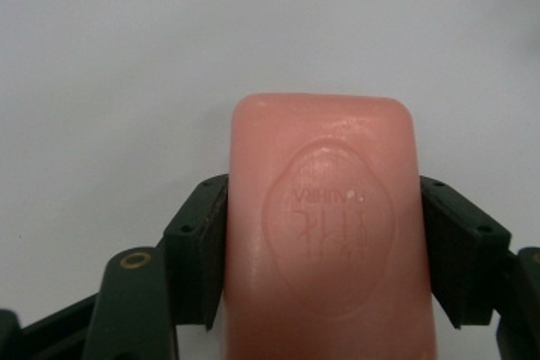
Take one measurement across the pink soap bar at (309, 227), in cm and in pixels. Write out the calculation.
True span ≈ 4.9 cm
Edge pixels: (228, 227), (422, 227)
Apparent span = 422 - 228 = 194 px
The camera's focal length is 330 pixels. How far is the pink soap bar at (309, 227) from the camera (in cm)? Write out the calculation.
Distance = focal length · true span / apparent span = 330 · 4.9 / 194 = 8.3 cm
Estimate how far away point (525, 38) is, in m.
0.133
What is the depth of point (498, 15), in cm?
13.5
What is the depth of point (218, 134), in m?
0.116
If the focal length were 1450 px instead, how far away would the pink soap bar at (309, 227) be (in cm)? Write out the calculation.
Distance = focal length · true span / apparent span = 1450 · 4.9 / 194 = 36.6 cm
